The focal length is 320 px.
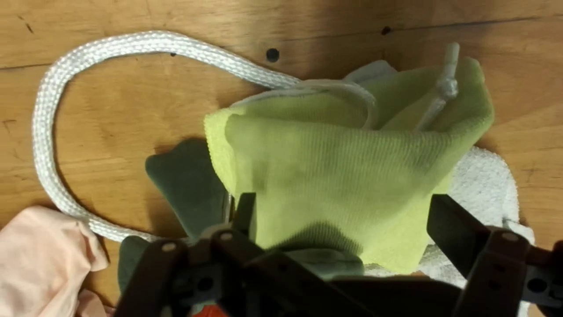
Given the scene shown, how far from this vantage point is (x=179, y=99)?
0.247m

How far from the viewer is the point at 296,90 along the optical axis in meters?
0.228

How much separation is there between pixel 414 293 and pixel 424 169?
0.080 meters

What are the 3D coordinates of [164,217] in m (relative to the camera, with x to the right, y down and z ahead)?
(-0.108, 0.053, 0.297)

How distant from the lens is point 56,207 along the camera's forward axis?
0.972 feet

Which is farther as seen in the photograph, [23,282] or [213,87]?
[23,282]

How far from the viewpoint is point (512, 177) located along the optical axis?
10.11 inches

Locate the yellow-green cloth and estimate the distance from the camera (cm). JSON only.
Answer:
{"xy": [352, 171], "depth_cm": 16.2}

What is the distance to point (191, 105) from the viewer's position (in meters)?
0.249

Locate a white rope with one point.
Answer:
(43, 114)

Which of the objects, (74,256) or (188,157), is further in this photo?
(74,256)

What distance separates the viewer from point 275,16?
0.715 ft

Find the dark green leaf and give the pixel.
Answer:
[326,260]

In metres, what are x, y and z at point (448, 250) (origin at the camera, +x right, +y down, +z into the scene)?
(0.073, 0.040, 0.141)

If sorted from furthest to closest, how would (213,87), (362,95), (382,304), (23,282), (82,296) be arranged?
(82,296) → (23,282) → (213,87) → (362,95) → (382,304)

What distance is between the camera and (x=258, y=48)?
0.746 ft

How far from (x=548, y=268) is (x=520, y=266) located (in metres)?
0.028

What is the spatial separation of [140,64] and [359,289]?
0.723 feet

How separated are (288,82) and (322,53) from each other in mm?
31

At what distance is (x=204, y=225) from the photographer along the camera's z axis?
0.243 meters
